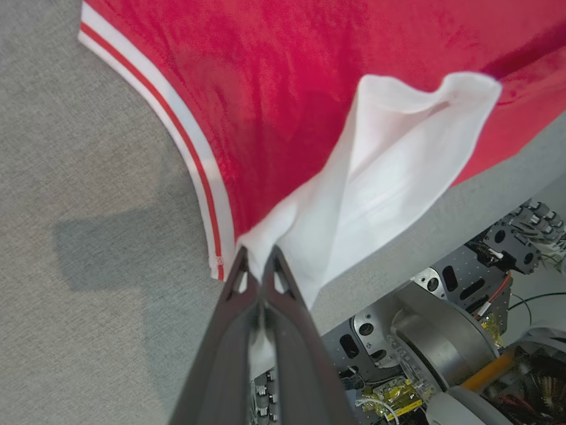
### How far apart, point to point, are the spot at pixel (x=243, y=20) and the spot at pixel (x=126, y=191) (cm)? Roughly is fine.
Measured point to point, the spot at pixel (x=243, y=20) and the spot at pixel (x=126, y=191) are 11 cm apart.

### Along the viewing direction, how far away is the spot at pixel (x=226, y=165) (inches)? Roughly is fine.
From where the picture was taken, the spot at pixel (x=226, y=165) is about 7 in away.

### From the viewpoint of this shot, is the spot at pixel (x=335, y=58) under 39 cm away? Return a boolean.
True

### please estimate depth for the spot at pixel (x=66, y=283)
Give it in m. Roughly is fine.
The distance between the lens and the spot at pixel (x=66, y=283) is 0.16 m.

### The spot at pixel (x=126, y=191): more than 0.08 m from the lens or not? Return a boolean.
True

